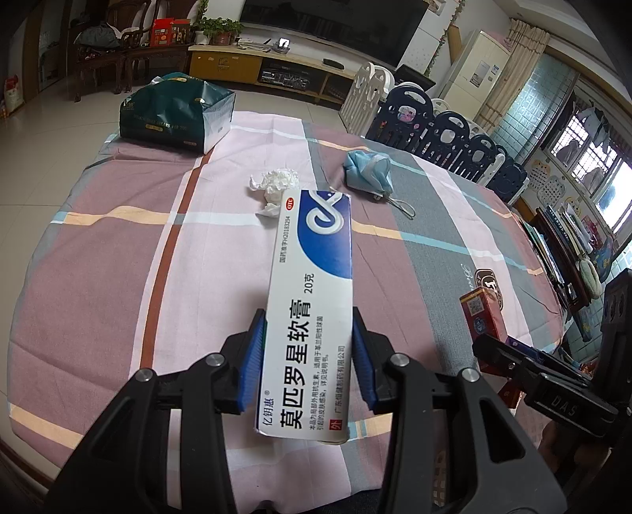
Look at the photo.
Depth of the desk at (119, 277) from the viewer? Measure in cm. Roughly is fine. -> I'd say 16cm.
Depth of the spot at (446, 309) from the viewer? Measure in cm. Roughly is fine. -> I'd say 25cm.
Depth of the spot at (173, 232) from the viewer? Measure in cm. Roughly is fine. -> I'd say 20cm.
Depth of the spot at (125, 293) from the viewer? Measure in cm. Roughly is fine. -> I'd say 15cm.
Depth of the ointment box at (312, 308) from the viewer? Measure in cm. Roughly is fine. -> I'd say 11cm.
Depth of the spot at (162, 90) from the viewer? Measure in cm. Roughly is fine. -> I'd say 23cm.
